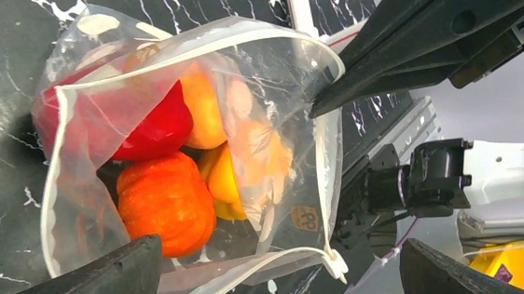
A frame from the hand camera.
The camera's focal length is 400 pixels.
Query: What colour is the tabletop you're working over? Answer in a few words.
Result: Black with white veins
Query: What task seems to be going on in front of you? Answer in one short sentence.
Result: Peppers are being packed into or taken out of a clear plastic bag.
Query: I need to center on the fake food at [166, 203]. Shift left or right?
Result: left
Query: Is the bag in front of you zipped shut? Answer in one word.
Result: No
